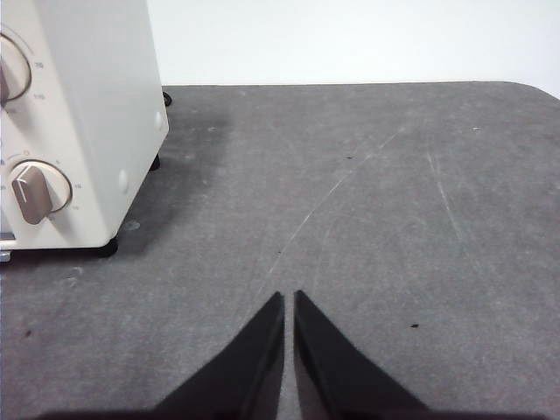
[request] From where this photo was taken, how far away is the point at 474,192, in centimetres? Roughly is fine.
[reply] 39 centimetres
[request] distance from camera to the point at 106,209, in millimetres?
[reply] 268 millimetres
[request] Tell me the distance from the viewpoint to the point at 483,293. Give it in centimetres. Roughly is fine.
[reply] 28 centimetres
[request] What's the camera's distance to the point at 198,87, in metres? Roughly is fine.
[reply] 0.67 metres
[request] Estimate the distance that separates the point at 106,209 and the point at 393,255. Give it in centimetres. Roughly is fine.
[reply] 21 centimetres
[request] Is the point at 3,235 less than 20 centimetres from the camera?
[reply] no
